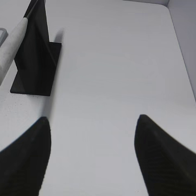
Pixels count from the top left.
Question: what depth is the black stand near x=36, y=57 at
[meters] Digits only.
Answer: 0.385

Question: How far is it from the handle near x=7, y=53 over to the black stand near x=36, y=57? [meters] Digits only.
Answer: 0.125

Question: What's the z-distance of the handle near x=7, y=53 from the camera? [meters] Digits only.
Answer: 0.262

